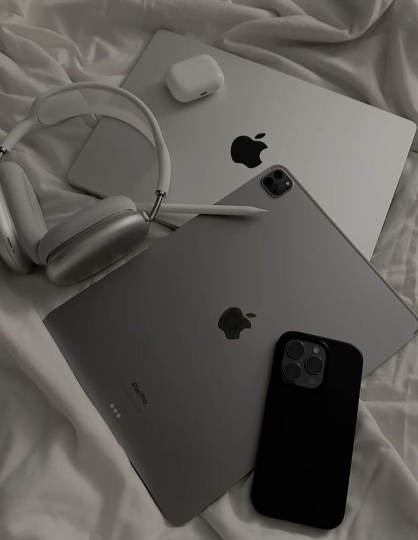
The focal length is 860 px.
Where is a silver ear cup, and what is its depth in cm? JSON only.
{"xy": [96, 248], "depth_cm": 76.1}
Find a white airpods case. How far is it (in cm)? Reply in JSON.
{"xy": [193, 78], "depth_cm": 88.7}
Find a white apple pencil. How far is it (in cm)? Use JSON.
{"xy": [203, 209], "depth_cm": 82.0}
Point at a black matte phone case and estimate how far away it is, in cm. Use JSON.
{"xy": [309, 439], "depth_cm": 75.4}
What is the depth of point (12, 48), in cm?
90.6
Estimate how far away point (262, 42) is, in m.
0.958
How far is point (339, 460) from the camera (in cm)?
75.2
